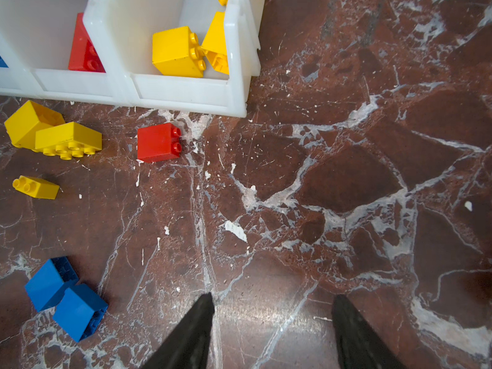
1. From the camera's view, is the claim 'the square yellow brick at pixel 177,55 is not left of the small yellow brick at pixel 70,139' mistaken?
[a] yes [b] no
[b]
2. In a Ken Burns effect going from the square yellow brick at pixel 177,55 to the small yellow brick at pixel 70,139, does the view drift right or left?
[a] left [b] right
[a]
